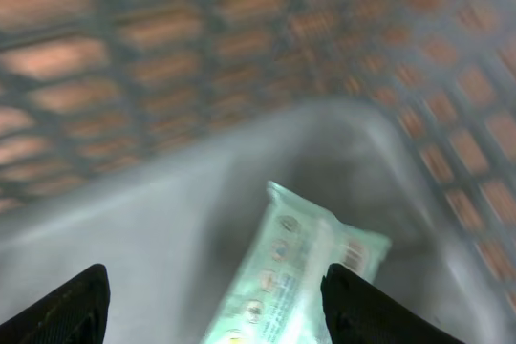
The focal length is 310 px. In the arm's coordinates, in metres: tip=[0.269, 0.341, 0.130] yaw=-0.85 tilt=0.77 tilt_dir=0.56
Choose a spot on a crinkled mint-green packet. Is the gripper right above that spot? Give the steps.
Crinkled mint-green packet: at (263, 292)
Where the gripper would land: (185, 275)
Gap right in the image: about 0.047 m
Gap up in the image: about -0.010 m
Image right, in the arm's axes = (cos(yaw), sin(yaw)) = (cos(-0.85), sin(-0.85)) = (0.660, -0.751)
Image up, in the arm's axes = (-sin(yaw), cos(yaw)) = (0.751, 0.660)
Move = gap right * image right + gap up * image up = 0.047 * (0.660, -0.751) + (-0.010) * (0.751, 0.660) = (0.024, -0.042) m
New position = tip + move = (0.269, 0.341) + (0.024, -0.042) = (0.293, 0.299) m
Length of the move = sqrt(0.024^2 + (-0.042)^2) = 0.048 m
Lined up (within 0.02 m)? 0.048 >= 0.02, so no
